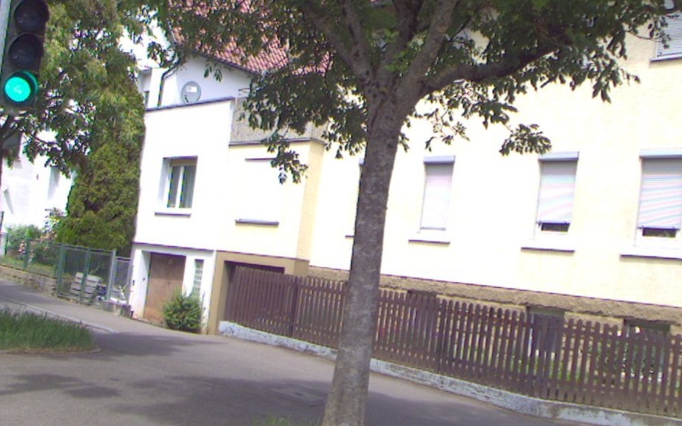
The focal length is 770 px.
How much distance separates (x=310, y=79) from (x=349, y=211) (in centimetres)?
1023

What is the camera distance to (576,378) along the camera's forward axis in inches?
409

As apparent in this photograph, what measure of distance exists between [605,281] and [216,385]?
284 inches

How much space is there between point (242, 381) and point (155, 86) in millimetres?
16833

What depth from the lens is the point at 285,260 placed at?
1842 centimetres

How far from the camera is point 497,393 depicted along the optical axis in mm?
10726

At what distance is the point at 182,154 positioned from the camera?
22132 millimetres

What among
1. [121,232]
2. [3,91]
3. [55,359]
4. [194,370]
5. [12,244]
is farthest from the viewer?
[12,244]

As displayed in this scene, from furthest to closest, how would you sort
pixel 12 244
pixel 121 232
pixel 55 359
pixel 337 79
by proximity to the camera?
1. pixel 12 244
2. pixel 121 232
3. pixel 55 359
4. pixel 337 79

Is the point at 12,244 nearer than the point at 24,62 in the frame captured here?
No

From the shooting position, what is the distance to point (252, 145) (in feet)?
65.8

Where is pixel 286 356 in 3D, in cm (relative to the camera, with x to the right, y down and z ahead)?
(-94, 238, 1326)

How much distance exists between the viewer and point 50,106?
11.6 meters

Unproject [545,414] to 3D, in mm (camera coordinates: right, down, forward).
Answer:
(2762, 2617, 10218)

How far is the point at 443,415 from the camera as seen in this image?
9.37 metres

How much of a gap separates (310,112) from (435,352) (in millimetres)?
5765

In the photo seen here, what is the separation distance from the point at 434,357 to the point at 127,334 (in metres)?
5.94

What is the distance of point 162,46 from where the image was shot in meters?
6.50

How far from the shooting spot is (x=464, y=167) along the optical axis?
15.5m

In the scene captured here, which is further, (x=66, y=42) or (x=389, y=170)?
(x=66, y=42)

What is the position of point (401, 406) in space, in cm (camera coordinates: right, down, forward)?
(76, 232, 951)

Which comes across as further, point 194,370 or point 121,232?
point 121,232

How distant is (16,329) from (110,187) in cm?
1286
